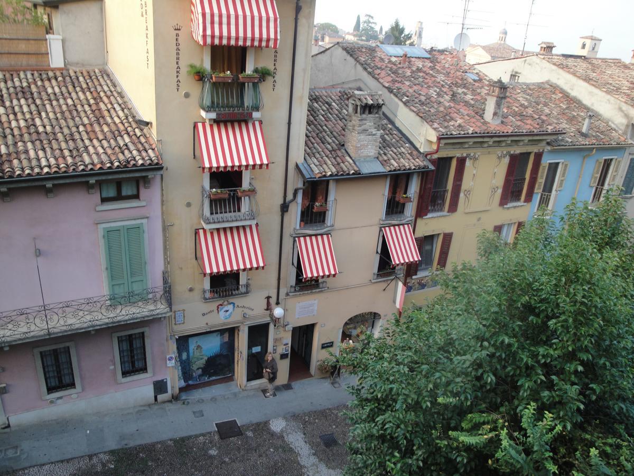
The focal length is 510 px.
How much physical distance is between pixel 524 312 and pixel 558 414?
1.89 m

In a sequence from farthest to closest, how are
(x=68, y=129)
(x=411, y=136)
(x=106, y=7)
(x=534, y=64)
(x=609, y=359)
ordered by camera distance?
1. (x=534, y=64)
2. (x=411, y=136)
3. (x=106, y=7)
4. (x=68, y=129)
5. (x=609, y=359)

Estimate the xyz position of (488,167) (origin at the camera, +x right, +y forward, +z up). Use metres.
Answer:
(7.02, 20.94, 2.86)

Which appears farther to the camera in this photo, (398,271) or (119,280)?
(398,271)

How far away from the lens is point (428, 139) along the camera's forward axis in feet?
62.2

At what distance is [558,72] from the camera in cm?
2734

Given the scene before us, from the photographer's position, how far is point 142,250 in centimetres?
1522

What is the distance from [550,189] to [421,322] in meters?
15.9

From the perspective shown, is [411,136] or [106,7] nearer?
[106,7]

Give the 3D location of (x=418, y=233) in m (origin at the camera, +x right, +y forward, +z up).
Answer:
(4.00, 20.25, 0.18)

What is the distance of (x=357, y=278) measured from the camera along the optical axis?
1973 cm

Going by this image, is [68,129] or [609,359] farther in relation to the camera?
[68,129]

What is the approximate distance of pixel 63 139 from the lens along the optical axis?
1376cm

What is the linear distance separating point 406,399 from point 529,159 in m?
15.8

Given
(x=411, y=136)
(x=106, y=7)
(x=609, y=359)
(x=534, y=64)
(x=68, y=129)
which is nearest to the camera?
(x=609, y=359)

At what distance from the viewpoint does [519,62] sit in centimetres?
2970

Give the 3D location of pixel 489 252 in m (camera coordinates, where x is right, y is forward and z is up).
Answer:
(4.27, 12.70, -0.36)

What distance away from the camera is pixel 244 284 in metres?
17.5

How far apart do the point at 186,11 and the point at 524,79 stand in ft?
72.9

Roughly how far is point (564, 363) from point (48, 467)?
1420 centimetres

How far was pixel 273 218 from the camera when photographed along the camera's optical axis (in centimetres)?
1722

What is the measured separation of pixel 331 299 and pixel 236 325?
3.74 meters

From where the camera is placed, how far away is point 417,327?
11109mm
